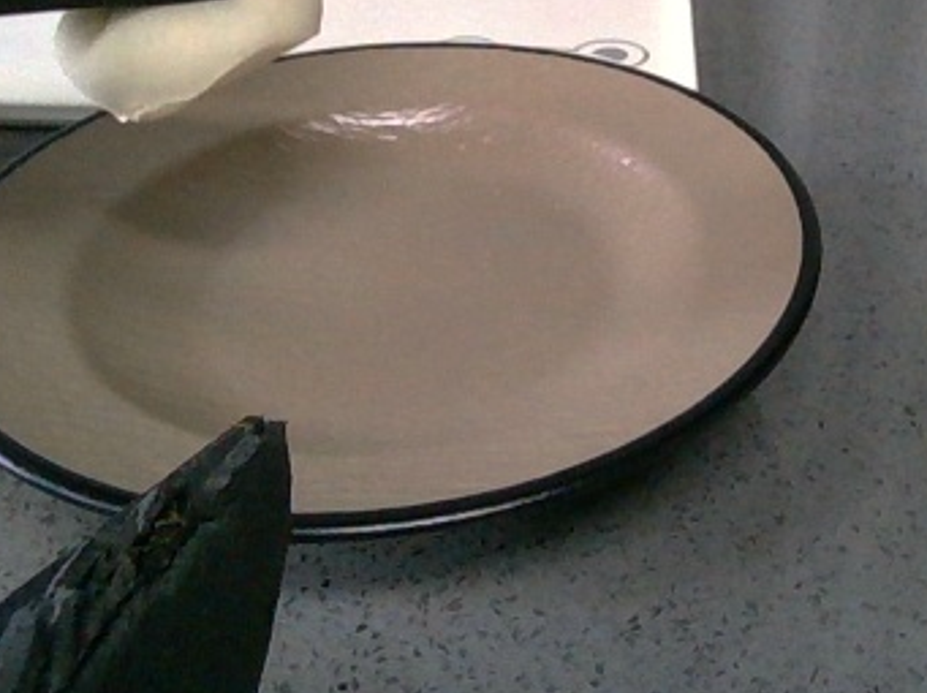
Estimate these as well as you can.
Relative to the hand, does the beige plate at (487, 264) fall on the left or right?
A: right
B: left
B
Forward gap along the gripper's axis between gripper tips and the beige plate?
A: 4.7 cm
B: 9.6 cm
C: 40.2 cm
D: 19.6 cm
D
